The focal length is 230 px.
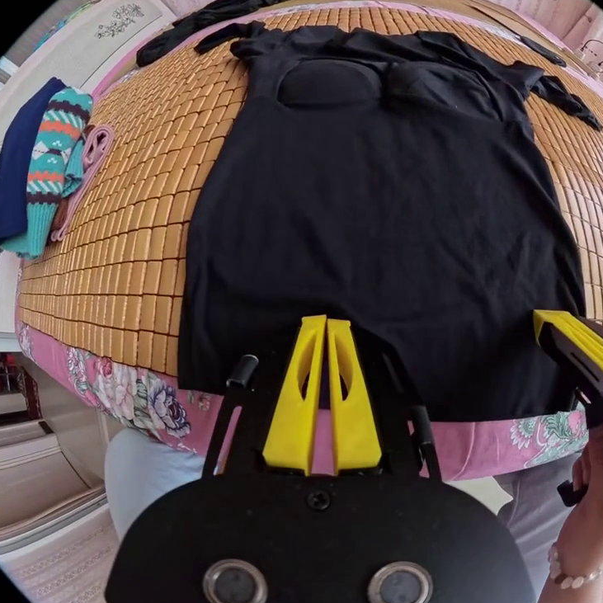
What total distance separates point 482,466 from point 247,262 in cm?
28.8

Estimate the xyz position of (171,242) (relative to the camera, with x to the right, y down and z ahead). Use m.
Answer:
(-0.141, -0.064, 0.229)

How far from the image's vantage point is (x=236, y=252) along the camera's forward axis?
200mm

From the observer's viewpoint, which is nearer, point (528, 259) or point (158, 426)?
point (528, 259)

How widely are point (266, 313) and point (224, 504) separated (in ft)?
0.495

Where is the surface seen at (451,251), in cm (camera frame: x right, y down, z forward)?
(12.2, -4.3, 16.3)

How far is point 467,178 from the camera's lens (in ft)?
0.542

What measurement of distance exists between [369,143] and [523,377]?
0.850 feet

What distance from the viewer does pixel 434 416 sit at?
148 mm

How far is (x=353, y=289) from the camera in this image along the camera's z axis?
0.176m

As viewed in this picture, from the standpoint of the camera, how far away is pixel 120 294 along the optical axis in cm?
23.6

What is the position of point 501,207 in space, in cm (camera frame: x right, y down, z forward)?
(18.2, -9.2, 15.4)

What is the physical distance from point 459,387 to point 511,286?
99 mm

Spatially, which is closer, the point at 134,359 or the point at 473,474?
the point at 473,474

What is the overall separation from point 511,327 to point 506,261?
0.058 m

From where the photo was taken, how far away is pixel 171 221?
231 millimetres

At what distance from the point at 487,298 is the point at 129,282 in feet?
1.201

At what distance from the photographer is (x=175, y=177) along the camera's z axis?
242mm

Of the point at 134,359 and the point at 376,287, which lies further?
the point at 134,359

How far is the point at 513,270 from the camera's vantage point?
146 millimetres

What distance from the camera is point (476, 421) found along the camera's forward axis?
0.139 m
